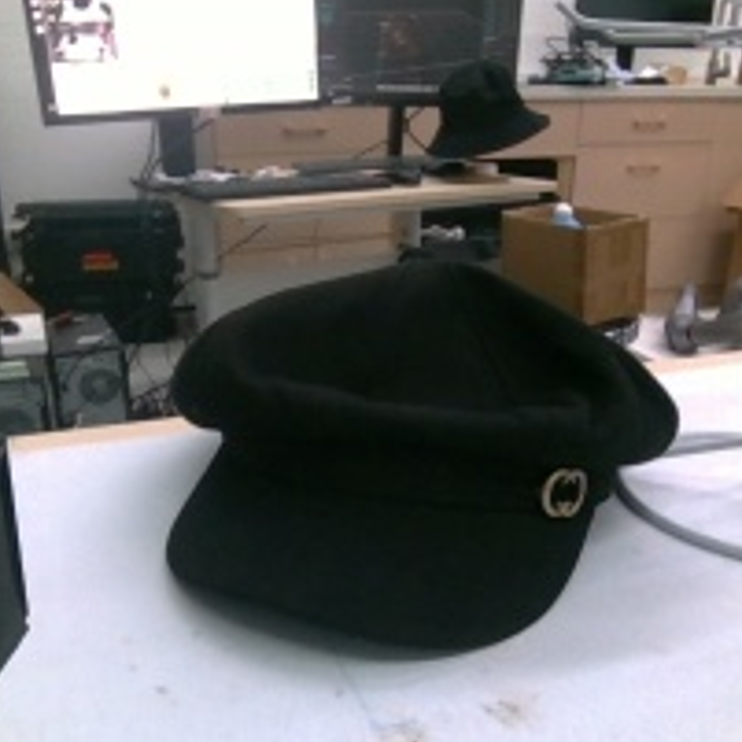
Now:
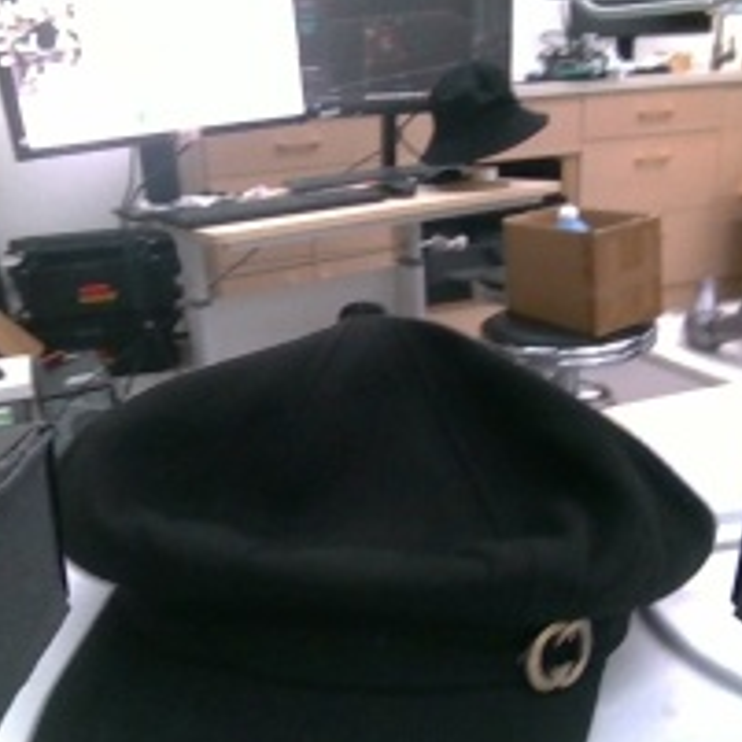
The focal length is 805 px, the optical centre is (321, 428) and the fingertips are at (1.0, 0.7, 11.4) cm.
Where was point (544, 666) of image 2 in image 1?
[553, 500]
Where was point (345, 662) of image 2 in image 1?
[415, 483]
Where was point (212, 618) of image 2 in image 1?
[319, 449]
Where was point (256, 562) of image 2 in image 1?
[362, 409]
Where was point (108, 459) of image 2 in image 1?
[240, 340]
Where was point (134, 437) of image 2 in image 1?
[258, 327]
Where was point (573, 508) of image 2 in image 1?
[577, 394]
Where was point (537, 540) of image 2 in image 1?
[554, 408]
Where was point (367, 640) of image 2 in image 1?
[432, 468]
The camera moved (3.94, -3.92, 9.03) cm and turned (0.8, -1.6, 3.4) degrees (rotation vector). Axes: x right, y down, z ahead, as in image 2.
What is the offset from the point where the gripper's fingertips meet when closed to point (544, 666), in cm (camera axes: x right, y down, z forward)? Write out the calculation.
In image 1: (553, 500)
Lens distortion: small
With the camera's turn undone = (553, 500) rotated by (-0.8, 1.6, -3.4) degrees = (582, 497)
Parallax in y = 497 − 666 = -169 px
Pixels from centre = 497 − 428 = 69 px
Depth = (focal length × move down − pixels from centre × move ahead) / parallax = (805 × (-3.92) − 69 × 9.03) / (-169) = (-3155.6 − 623.07) / (-169) = -3778.67 / (-169) = 22.4 cm
Right of the camera = (x − centre x) × depth / focal length = (544 − 321) × 22.4 / 805 = 6.2 cm
Down from the camera = (y − centre y) × depth / focal length = (666 − 428) × 22.4 / 805 = 6.6 cm
From the fingertips = (right, down, depth) − fingertips = (6.2, 6.6, 22.4) − (1.0, 0.7, 11.4) = (5.2, 5.9, 11.0) cm
Is that point where the fingertips would close? no
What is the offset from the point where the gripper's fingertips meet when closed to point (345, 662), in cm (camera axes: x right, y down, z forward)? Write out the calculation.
In image 1: (415, 483)
Lens distortion: small
With the camera's turn undone = (415, 483) rotated by (-0.8, 1.6, -3.4) degrees = (441, 488)
Parallax in y = 488 − 662 = -174 px
Pixels from centre = 488 − 428 = 60 px
Depth = (focal length × move down − pixels from centre × move ahead) / parallax = (805 × (-3.92) − 60 × 9.03) / (-174) = (-3155.6 − 541.8) / (-174) = -3697.4 / (-174) = 21.2 cm
Right of the camera = (x − centre x) × depth / focal length = (345 − 321) × 21.2 / 805 = 0.6 cm
Down from the camera = (y − centre y) × depth / focal length = (662 − 428) × 21.2 / 805 = 6.2 cm
From the fingertips = (right, down, depth) − fingertips = (0.6, 6.2, 21.2) − (1.0, 0.7, 11.4) = (-0.4, 5.5, 9.8) cm
Is that point where the fingertips would close? no
